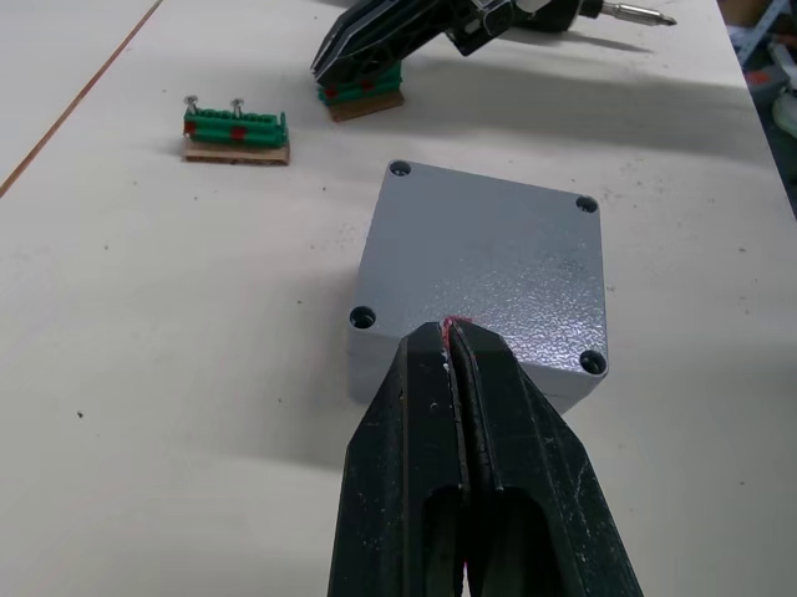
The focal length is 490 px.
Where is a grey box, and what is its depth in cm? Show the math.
Position in the image: (496, 254)
Edges: (359, 280), (602, 293)
Size in pixels = √((602 − 359)² + (293 − 280)²) = 243 px
True size ≈ 7.5 cm
Depth = focal length × true size ÷ size in pixels = 490 × 7.5 ÷ 243 = 15.1 cm
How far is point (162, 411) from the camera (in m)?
0.172
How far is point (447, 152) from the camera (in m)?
0.255
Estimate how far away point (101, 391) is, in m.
0.174
